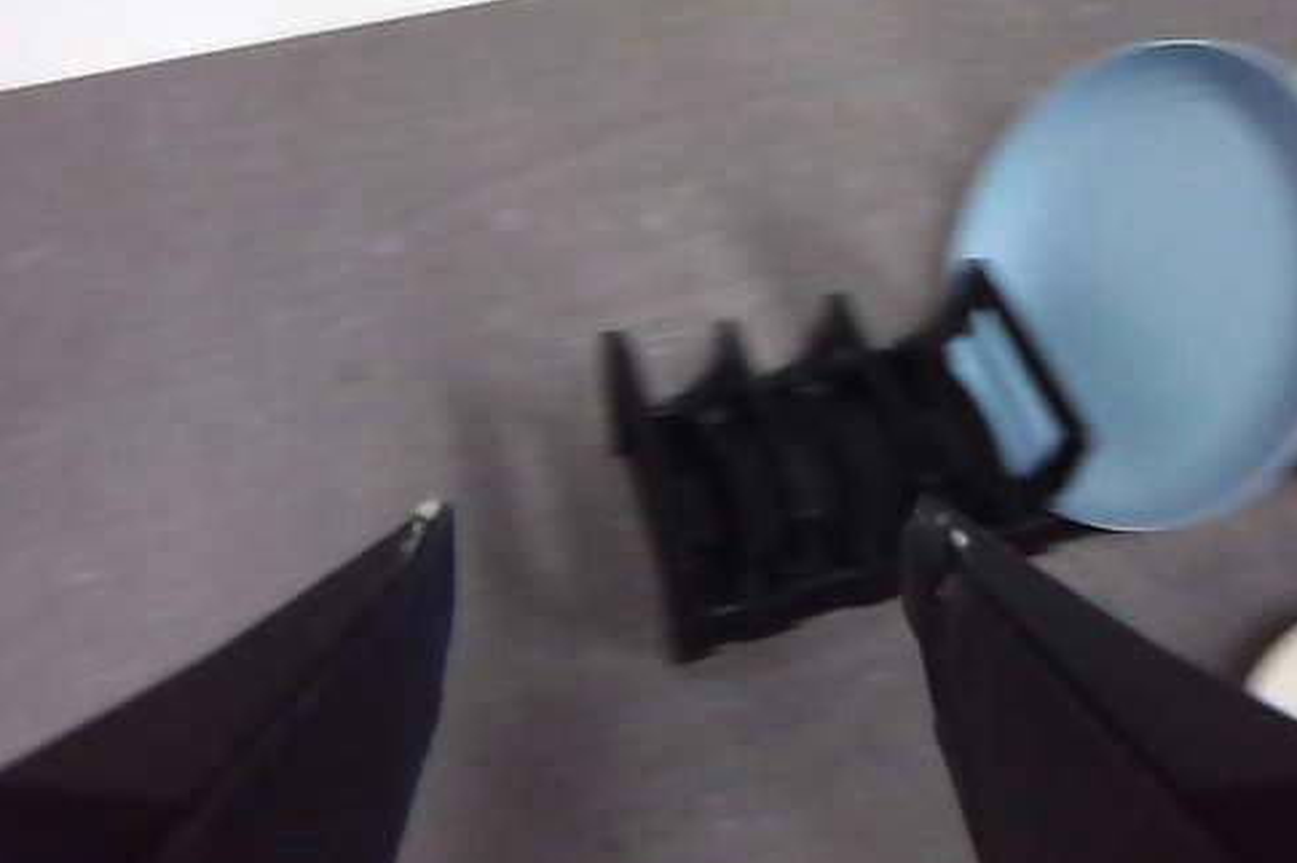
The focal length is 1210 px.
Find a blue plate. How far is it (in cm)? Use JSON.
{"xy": [1177, 215], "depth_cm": 51.6}
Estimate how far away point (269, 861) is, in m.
0.09
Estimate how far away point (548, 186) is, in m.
0.70
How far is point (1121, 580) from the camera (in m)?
0.53
